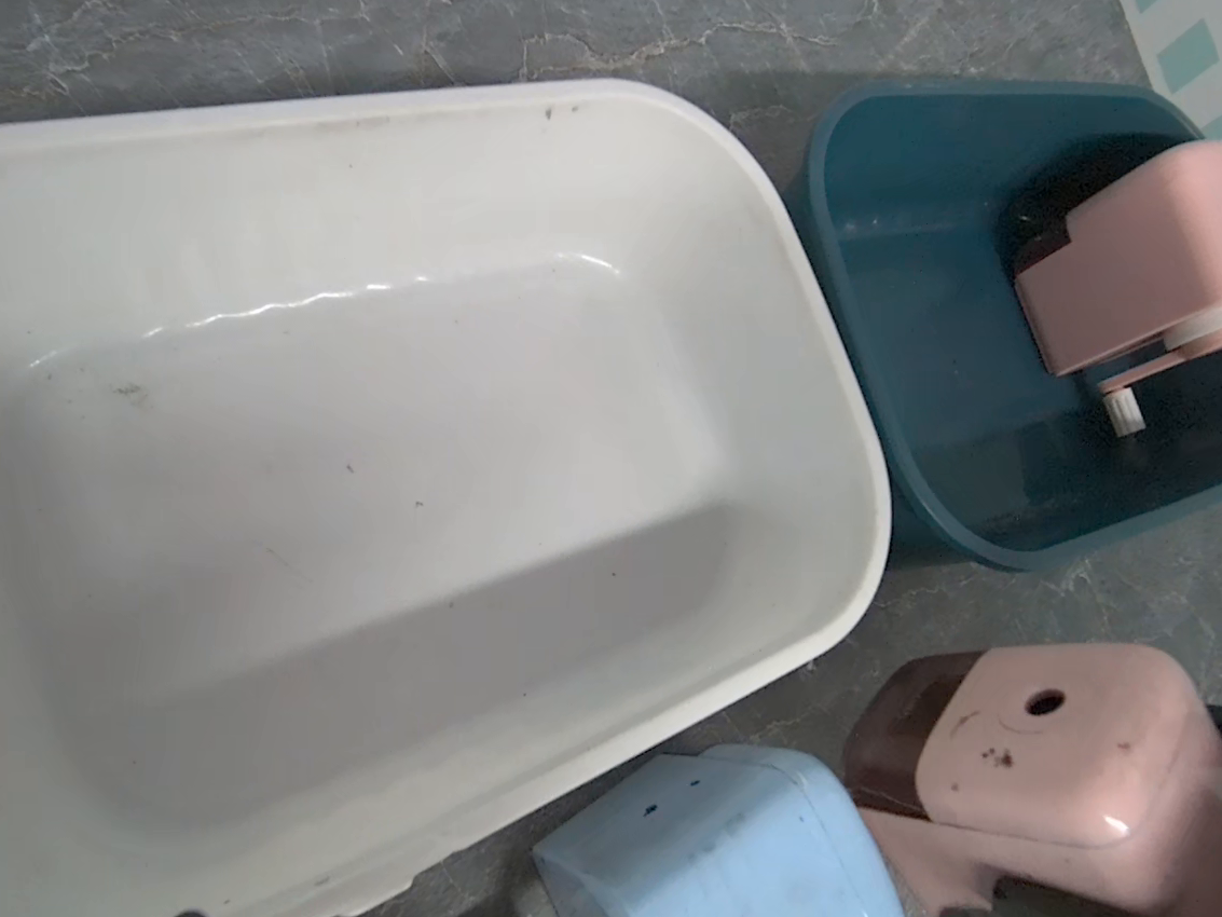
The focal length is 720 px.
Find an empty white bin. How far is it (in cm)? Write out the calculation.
Position in the image: (194, 118)
Edges: (190, 110), (434, 863)
Size in pixels = sqrt((434 - 190)**2 + (863 - 110)**2) = 792 px
Actual size ~ 16.2 cm
Depth = focal length * actual size / size in pixels = 720 * 16.2 / 792 = 14.7 cm
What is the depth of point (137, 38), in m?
0.23
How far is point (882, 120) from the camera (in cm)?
26.0
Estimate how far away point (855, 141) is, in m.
0.26
